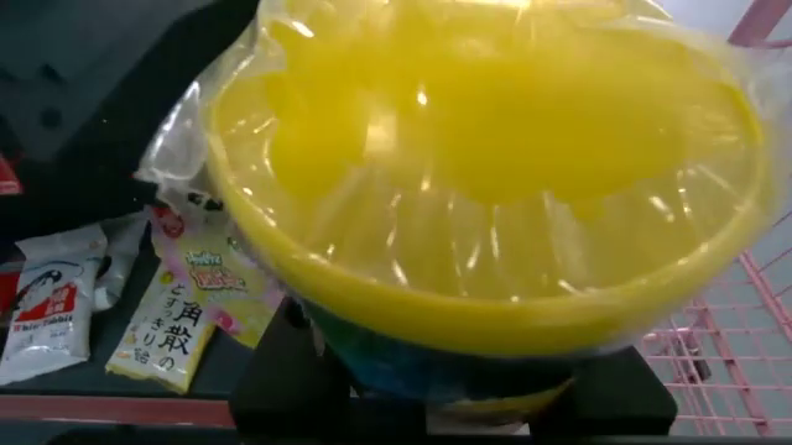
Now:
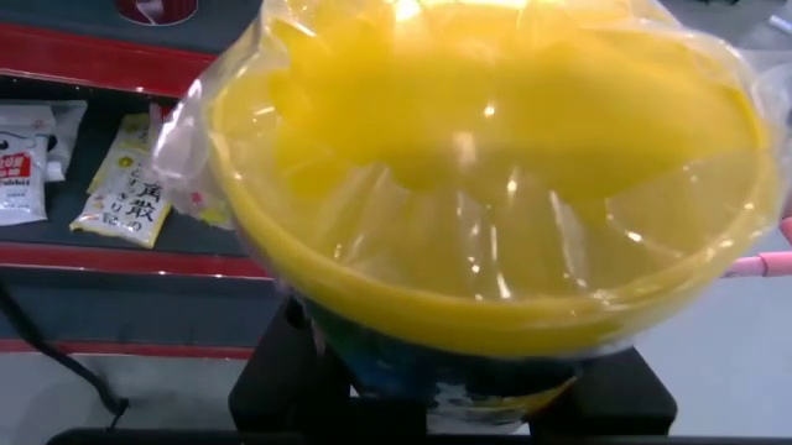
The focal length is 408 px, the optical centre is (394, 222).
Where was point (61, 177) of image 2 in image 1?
[107, 304]
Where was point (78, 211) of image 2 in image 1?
[113, 349]
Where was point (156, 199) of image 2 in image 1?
[194, 323]
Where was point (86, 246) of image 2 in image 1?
[118, 395]
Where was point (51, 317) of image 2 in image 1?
out of view
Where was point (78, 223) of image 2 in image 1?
[111, 363]
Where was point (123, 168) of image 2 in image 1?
[164, 286]
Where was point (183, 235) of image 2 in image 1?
[221, 371]
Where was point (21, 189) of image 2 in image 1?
[63, 327]
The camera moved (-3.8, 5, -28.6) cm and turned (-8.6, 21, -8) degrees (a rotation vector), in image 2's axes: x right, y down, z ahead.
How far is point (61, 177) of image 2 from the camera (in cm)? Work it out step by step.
Same point in image 1: (107, 304)
Lens distortion: small
With the camera's turn undone = (107, 304) rotated by (8.6, -21, 8) degrees = (-215, 192)
Shift in x = -215 - 61 = -276 px
Pixels from centre = -215 - 394 = -609 px
Depth = (focal length * move right - pixels from centre * move ahead) / shift = (408 * (-3.8) - (-609) * (-28.6)) / (-276) = (-1550.4 - 17417.4) / (-276) = -18967.8 / (-276) = 68.7 cm
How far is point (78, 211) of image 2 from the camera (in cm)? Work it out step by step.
Same point in image 1: (113, 349)
Lens distortion: small
With the camera's turn undone = (113, 349) rotated by (8.6, -21, 8) degrees = (-201, 256)
Shift in x = -201 - 78 = -279 px
Pixels from centre = -201 - 394 = -595 px
Depth = (focal length * move right - pixels from centre * move ahead) / shift = (408 * (-3.8) - (-595) * (-28.6)) / (-279) = (-1550.4 - 17017) / (-279) = -18567.4 / (-279) = 66.5 cm
